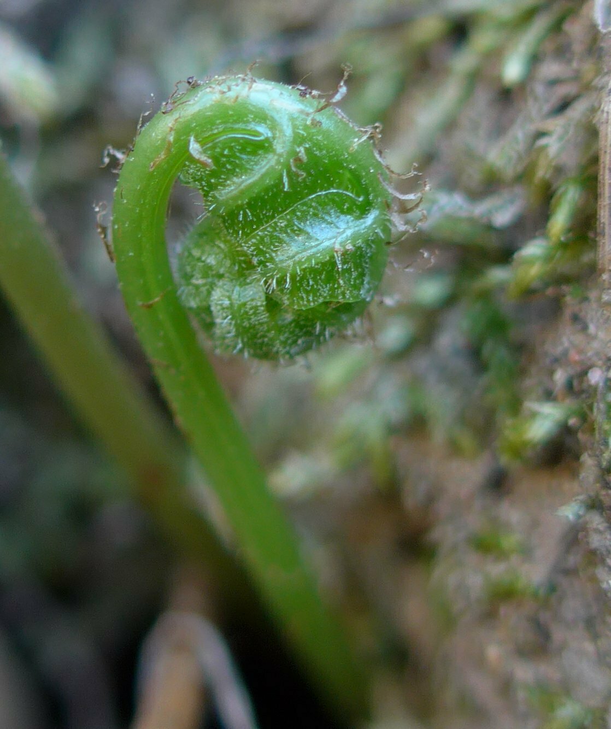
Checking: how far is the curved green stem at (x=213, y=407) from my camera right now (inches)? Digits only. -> 1.4
